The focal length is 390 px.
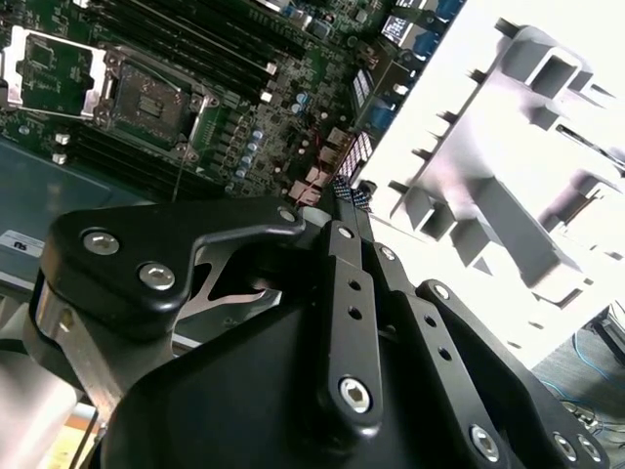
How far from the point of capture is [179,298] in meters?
0.071

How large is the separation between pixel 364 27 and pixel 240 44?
9.7 cm

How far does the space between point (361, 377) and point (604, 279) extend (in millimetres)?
494

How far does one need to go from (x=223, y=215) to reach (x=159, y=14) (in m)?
0.268

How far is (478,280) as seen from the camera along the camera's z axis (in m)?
0.443

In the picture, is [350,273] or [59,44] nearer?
[350,273]

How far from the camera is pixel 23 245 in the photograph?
27.5 centimetres

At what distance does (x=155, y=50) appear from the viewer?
0.306 meters

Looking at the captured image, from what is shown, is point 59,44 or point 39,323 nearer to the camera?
point 39,323

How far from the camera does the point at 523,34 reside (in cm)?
30.5

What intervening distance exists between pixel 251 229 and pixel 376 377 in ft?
0.162

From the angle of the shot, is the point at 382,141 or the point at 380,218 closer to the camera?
the point at 382,141

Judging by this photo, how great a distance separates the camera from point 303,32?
29.5 centimetres

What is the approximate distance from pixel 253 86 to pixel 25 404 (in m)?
0.381

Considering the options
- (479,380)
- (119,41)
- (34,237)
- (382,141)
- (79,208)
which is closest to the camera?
(479,380)

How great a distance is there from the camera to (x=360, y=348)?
7.5cm

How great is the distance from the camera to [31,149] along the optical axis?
35.5 centimetres

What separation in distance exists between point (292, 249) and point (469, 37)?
124 mm

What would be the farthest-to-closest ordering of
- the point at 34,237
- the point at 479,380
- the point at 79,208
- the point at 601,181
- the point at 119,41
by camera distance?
the point at 601,181 > the point at 79,208 > the point at 119,41 > the point at 34,237 > the point at 479,380

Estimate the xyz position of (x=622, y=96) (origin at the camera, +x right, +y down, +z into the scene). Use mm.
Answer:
(249, -109, 306)

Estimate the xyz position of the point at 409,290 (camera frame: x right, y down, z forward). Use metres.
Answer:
(0.028, 0.016, 0.110)

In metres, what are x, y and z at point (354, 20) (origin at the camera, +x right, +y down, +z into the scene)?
(0.033, -0.160, 0.290)

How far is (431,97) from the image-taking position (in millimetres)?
176
